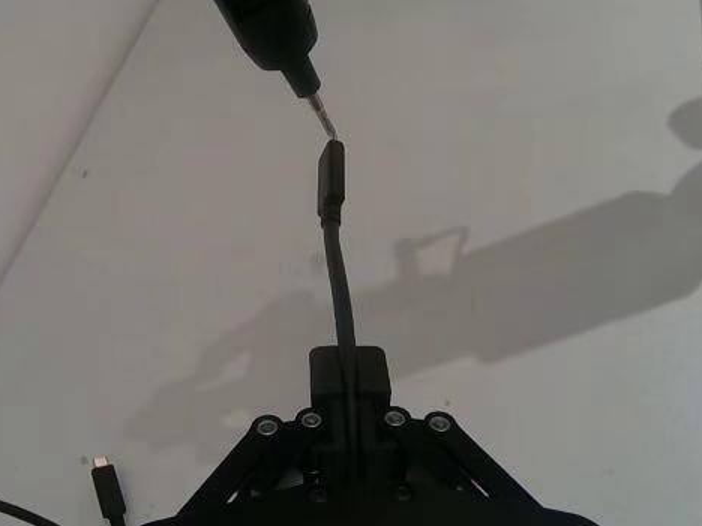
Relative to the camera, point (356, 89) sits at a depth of 18.1 inches.
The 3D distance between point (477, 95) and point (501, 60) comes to 1.7 inches.
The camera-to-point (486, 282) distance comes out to 12.3 inches.
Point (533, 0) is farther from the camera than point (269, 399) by 7.6 inches.
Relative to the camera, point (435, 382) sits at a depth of 11.0 inches.
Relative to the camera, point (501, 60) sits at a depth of 17.4 inches.
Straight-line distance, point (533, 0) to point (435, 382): 14.0 inches.
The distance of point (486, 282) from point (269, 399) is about 5.0 inches.
